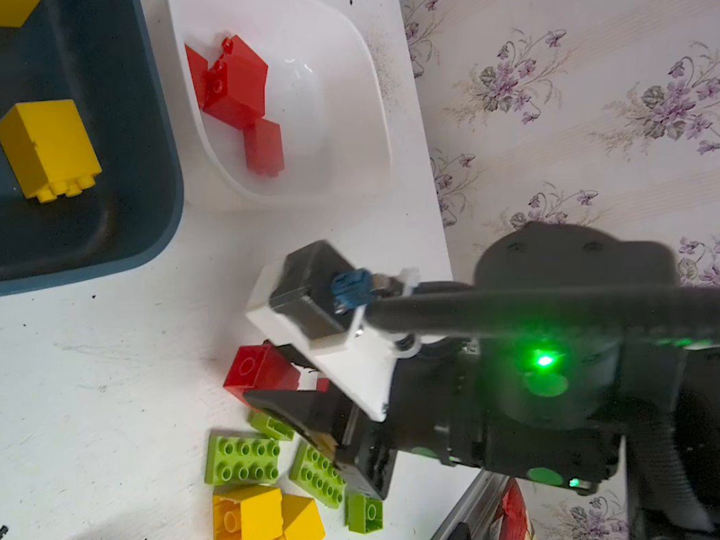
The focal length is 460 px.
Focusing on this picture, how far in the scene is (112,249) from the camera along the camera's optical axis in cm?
26.8

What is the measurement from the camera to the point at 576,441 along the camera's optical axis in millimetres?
224

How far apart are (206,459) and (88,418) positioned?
0.299 ft

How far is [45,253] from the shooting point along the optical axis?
0.809 feet

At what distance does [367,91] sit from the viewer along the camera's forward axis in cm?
47.4

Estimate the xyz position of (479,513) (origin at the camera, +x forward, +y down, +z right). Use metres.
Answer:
(0.644, 0.321, 0.165)

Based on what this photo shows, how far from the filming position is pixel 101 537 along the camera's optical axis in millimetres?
245

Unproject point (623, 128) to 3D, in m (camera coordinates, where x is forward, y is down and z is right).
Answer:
(0.673, -0.173, 0.345)

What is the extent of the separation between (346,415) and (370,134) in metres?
0.299

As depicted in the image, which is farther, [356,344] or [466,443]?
[466,443]

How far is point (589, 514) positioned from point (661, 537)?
0.650 meters

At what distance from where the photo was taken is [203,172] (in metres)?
0.293

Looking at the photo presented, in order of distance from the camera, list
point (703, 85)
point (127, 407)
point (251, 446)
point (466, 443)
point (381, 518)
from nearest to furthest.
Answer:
point (466, 443) < point (127, 407) < point (251, 446) < point (381, 518) < point (703, 85)

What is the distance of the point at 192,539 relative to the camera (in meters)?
0.292

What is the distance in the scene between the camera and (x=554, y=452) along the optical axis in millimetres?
230

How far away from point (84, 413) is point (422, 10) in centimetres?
75.2

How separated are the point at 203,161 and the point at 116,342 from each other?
12.0cm

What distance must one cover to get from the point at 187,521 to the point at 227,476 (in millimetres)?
37

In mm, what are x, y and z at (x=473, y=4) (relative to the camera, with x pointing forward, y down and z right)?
(748, -369, 165)

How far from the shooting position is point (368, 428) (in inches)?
10.14

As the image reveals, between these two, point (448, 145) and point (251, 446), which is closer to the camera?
point (251, 446)

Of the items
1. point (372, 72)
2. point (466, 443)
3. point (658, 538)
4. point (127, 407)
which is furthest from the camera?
point (372, 72)

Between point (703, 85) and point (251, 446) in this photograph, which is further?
point (703, 85)
